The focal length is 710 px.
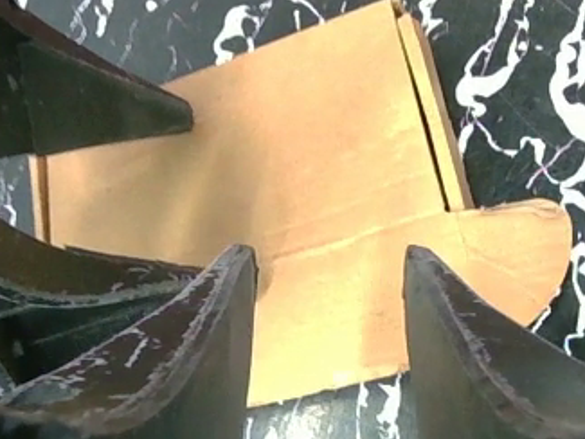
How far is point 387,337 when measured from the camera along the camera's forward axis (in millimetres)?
237

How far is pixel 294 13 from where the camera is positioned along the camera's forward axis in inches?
13.72

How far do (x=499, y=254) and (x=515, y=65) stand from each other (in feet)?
0.353

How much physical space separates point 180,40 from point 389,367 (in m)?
0.218

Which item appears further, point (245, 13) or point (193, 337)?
point (245, 13)

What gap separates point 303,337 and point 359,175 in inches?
2.39

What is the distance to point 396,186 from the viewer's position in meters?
0.247

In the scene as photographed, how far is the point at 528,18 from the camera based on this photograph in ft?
0.984

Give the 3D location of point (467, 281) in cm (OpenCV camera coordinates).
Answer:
(5.8, 2.0, 23.0)

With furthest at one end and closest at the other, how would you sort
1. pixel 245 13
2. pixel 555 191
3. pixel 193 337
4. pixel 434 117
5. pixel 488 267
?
pixel 245 13, pixel 555 191, pixel 434 117, pixel 488 267, pixel 193 337

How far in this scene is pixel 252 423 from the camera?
1.036 ft

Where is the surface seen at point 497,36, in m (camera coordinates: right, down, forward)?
(0.091, -0.081, 0.304)

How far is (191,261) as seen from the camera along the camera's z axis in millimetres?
277

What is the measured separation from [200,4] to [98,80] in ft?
0.428

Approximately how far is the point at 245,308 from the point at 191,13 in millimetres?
274

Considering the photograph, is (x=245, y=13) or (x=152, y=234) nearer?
(x=152, y=234)

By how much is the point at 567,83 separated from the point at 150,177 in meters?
0.180

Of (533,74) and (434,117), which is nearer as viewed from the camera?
(434,117)

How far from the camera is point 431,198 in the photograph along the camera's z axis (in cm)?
24.1

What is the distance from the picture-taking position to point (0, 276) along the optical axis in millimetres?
165

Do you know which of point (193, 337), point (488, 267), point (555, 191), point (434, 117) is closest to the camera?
point (193, 337)

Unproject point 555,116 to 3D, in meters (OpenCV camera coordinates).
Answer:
(0.110, -0.043, 0.287)

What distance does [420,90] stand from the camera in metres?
0.257
